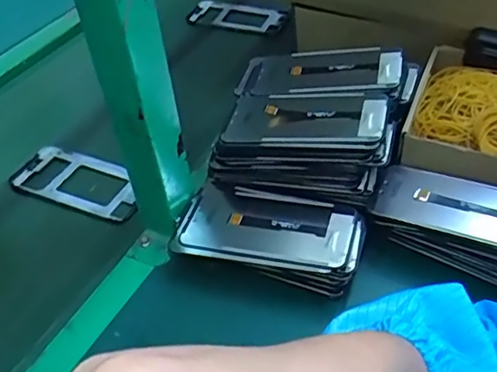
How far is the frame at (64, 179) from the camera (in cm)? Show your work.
Opposite edges: (18, 169), (136, 209)
Physical size ≈ 14.1 cm
Size in the image = √((136 − 18)² + (209 − 169)²) = 125 px
Focal length ≈ 550 px
Depth = focal length × physical size / size in the image = 550 × 14.1 / 125 = 62.0 cm
